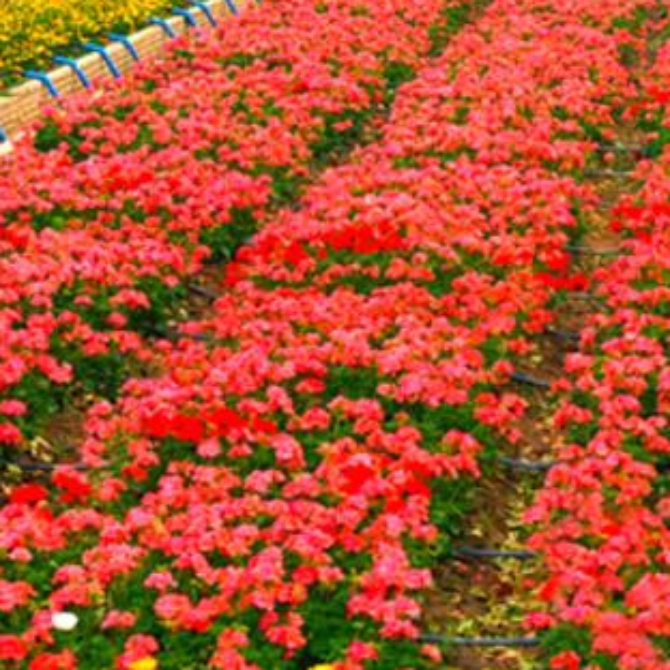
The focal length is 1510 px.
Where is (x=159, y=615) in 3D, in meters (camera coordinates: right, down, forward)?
(-0.76, 1.23, 6.73)

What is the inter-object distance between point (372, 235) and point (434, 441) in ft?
10.0

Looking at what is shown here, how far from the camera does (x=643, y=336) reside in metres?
9.81

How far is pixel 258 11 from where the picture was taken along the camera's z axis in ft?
68.4

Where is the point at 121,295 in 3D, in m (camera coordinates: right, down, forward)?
(-1.49, -0.28, 10.65)

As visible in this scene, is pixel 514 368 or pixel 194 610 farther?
pixel 514 368

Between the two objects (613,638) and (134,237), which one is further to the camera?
(134,237)

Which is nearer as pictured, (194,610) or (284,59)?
(194,610)

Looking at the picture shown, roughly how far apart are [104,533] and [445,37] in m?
15.5

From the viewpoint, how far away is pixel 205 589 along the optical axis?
23.3ft

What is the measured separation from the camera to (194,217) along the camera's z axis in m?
12.4

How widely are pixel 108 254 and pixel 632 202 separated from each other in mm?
4599

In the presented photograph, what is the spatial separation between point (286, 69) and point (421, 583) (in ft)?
38.1

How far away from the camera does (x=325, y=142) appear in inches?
623

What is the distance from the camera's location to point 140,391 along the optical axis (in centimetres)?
937

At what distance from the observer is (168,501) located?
7.75m

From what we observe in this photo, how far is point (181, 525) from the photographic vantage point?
24.2ft

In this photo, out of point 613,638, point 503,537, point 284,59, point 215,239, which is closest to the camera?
point 613,638

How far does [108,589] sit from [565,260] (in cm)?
558

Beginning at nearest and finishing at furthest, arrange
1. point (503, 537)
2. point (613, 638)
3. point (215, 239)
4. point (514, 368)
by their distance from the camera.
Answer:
point (613, 638)
point (503, 537)
point (514, 368)
point (215, 239)

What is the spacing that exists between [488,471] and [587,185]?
589cm

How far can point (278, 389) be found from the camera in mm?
8693

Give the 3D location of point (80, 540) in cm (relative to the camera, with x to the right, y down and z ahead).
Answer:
(-126, 101, 762)
